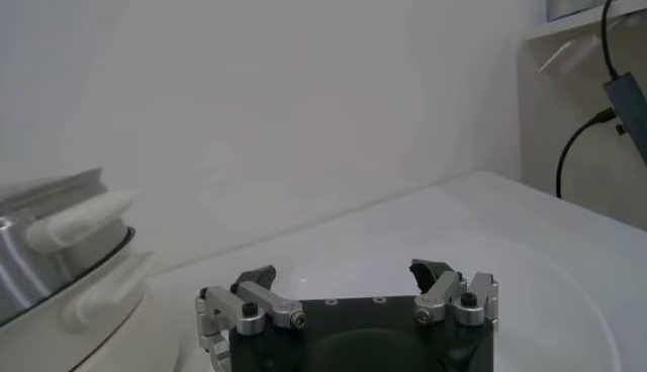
In camera coordinates, the plate at [546, 292] has a depth of 28.6 centimeters.
Between the surface at [197, 118] and the surface at [583, 262], the one closer to the camera is the surface at [583, 262].
The depth of the surface at [65, 332] is 24.2 centimeters.
The surface at [97, 124] has a depth from the camera of 55.3 centimeters.
